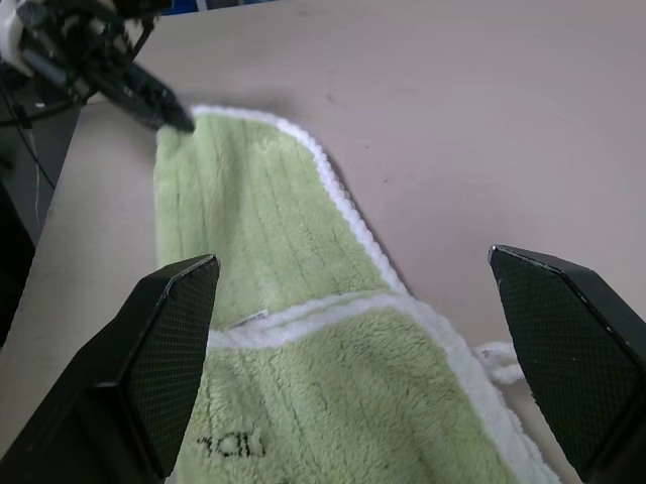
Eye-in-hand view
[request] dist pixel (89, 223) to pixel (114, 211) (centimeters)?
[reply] From pixel (89, 223) to pixel (114, 211) it is 1.6 centimetres.
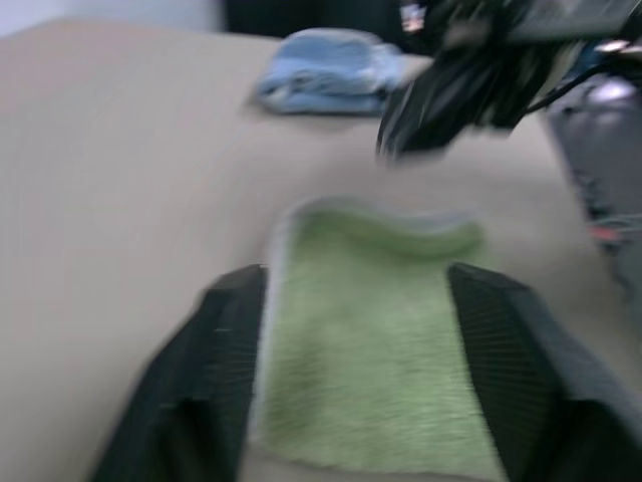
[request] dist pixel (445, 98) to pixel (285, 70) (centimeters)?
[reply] From pixel (445, 98) to pixel (285, 70) it is 30.4 centimetres.
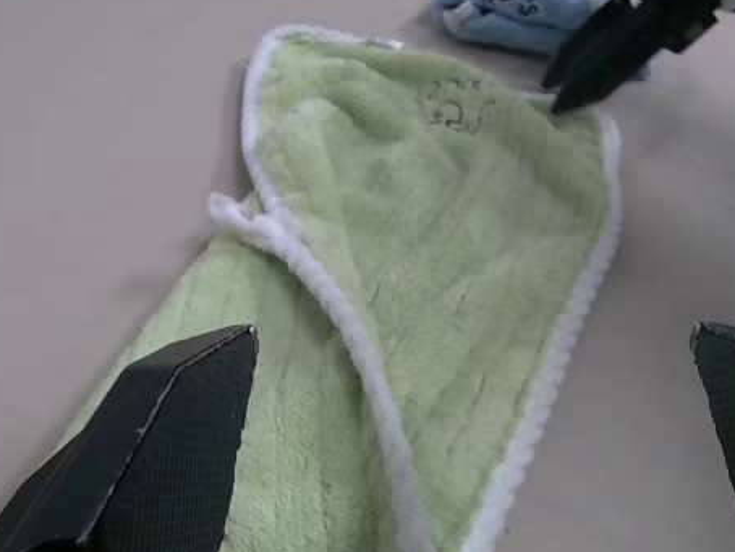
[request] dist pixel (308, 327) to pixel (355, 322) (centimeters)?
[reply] From pixel (308, 327) to pixel (355, 322) it is 1.7 centimetres.
